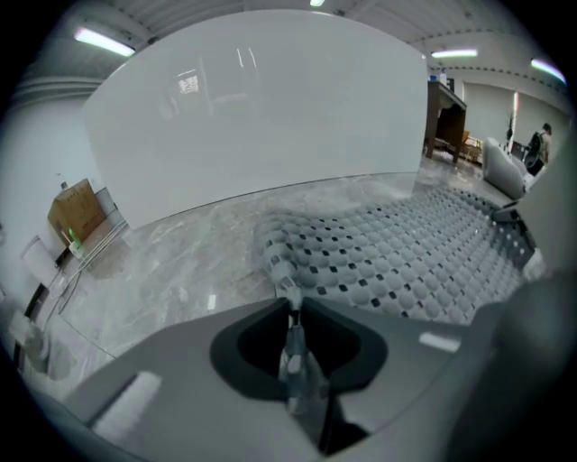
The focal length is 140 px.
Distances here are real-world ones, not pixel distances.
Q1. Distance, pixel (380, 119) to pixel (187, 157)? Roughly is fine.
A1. about 61cm

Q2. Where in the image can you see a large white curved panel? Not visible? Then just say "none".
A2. (253, 109)

